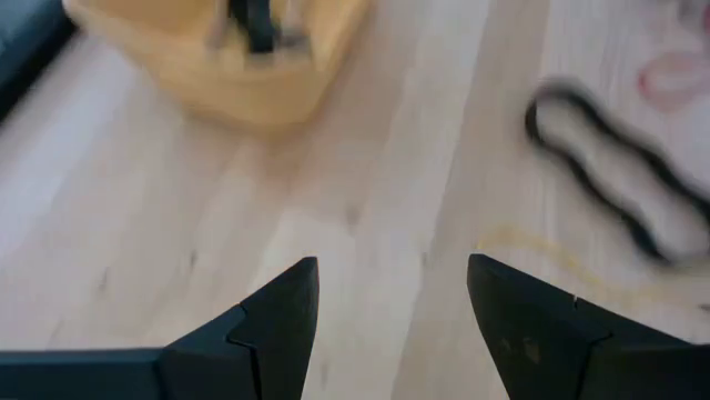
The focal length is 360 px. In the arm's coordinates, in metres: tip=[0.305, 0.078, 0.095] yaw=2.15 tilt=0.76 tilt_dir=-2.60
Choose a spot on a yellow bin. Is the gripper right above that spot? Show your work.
Yellow bin: pixel (260, 90)
Spot straight below the gripper: (369, 309)
Error right in the image ≈ -0.062 m
Error up in the image ≈ 0.108 m
Image right, in the arm's axes = (cos(yaw), sin(yaw)) = (cos(2.15), sin(2.15)) = (-0.547, 0.837)
Image up, in the arm's axes = (-sin(yaw), cos(yaw)) = (-0.837, -0.547)
Move = error right × image right + error up × image up = -0.062 × (-0.547, 0.837) + 0.108 × (-0.837, -0.547) = (-0.056, -0.111) m
Goal = tip + move = (0.305, 0.078) + (-0.056, -0.111) = (0.249, -0.033) m
Length of the move = √((-0.056)² + (-0.111)²) = 0.124 m
Lined up (within 0.02 m)? 0.124 ≥ 0.02, so no
